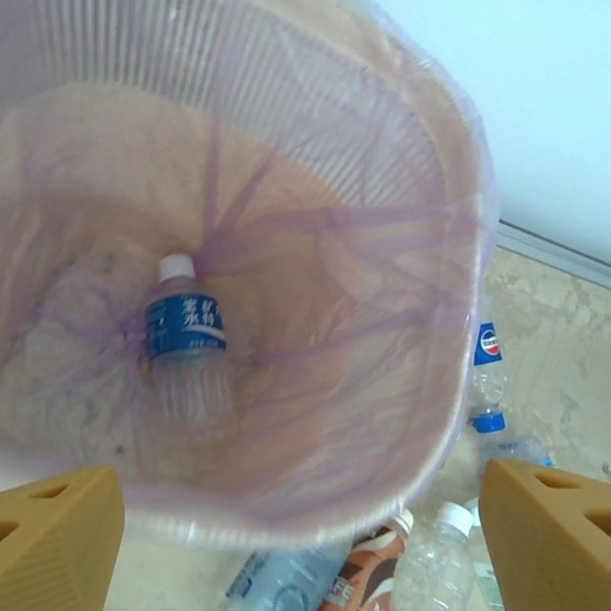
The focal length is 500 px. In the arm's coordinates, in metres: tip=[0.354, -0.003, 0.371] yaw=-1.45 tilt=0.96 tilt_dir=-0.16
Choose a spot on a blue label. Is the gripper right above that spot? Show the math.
Blue label: at (183, 321)
Going straight down, the gripper lands at: (216, 503)
Offset right in the image: about 0.015 m, after correcting for the viewing angle (in raw pixels, the point is left of the landing spot)
Offset up in the image: about 0.150 m
Image right, in the arm's axes = (cos(yaw), sin(yaw)) = (cos(-1.45), sin(-1.45)) = (0.121, -0.993)
Image up, in the arm's axes = (-sin(yaw), cos(yaw)) = (0.993, 0.121)
Move = offset right * image right + offset up * image up = 0.015 * (0.121, -0.993) + 0.150 * (0.993, 0.121) = (0.151, 0.003) m
Goal = tip + move = (0.354, -0.003) + (0.151, 0.003) = (0.505, 0.000) m
Length of the move = sqrt(0.151^2 + 0.003^2) = 0.151 m
Lined up (within 0.02 m)? 0.151 >= 0.02, so no
